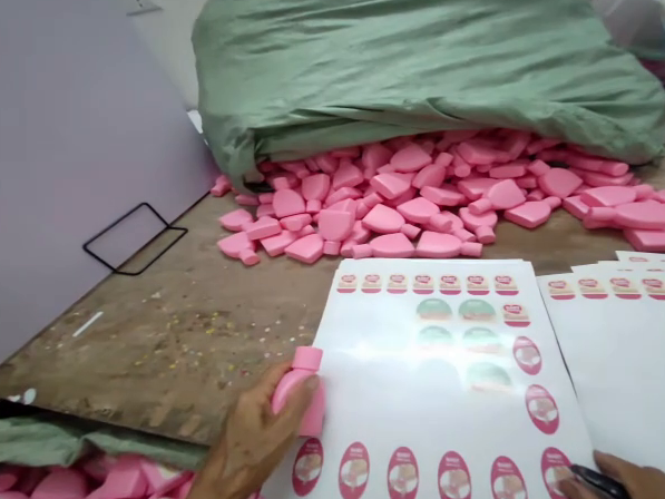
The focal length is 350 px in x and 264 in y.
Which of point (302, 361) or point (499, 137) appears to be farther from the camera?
point (499, 137)

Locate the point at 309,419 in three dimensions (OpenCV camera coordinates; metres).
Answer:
(-0.019, 0.202, 0.321)

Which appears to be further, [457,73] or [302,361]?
[457,73]

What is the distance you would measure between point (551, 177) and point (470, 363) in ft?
1.34

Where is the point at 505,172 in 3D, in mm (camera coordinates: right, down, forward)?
(289, -171, 549)

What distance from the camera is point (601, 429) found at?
279 mm

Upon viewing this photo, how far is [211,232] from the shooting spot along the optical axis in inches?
26.36

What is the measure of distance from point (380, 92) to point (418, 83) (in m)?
0.07

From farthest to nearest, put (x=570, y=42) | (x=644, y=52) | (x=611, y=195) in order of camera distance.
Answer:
(x=644, y=52), (x=570, y=42), (x=611, y=195)

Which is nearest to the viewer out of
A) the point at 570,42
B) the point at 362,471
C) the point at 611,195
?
the point at 362,471

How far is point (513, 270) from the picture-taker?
0.43 meters

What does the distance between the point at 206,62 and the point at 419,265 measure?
67.7cm

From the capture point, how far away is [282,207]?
61.8 cm

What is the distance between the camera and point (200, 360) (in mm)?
447

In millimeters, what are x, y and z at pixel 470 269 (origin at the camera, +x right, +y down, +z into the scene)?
(182, 35, 443)

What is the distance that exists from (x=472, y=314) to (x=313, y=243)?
270 mm

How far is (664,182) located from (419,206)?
43.3cm

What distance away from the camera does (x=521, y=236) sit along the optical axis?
50.4cm

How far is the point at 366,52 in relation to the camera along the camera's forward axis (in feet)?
1.92

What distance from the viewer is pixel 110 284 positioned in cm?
59.9

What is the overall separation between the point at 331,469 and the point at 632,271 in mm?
430

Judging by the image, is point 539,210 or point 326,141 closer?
point 539,210

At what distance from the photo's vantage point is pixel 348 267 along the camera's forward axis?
0.49m
